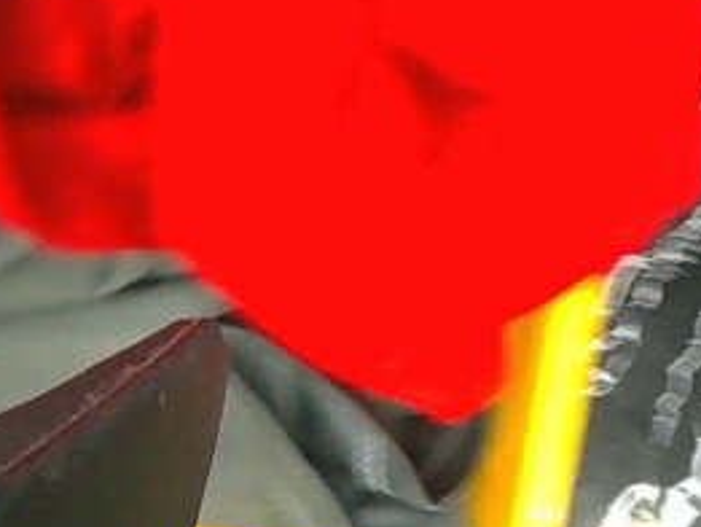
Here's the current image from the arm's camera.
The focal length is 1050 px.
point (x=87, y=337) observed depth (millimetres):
272
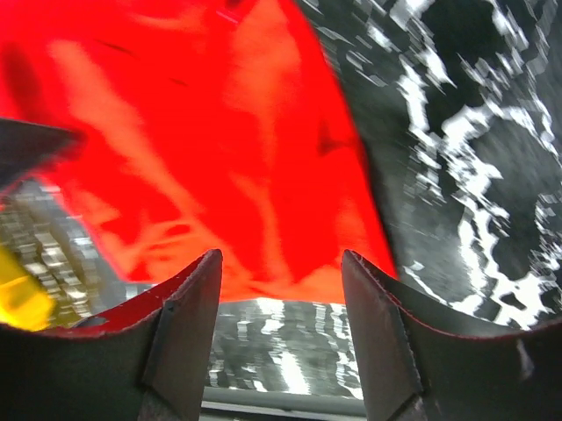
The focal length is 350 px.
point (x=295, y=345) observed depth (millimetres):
313
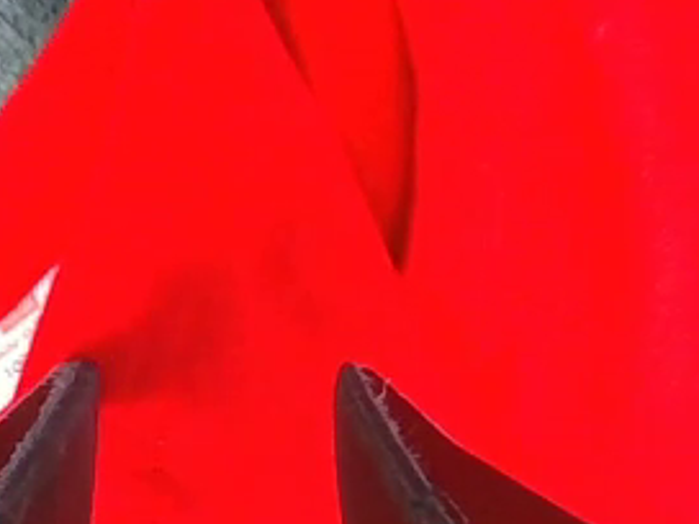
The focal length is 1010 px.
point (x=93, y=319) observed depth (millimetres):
152
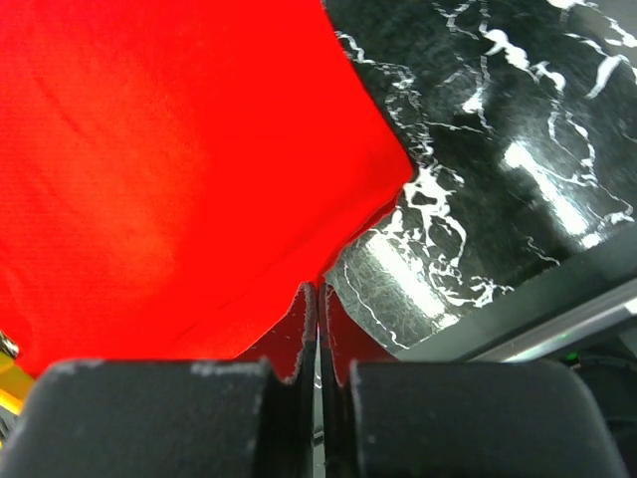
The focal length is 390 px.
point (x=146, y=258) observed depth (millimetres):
385
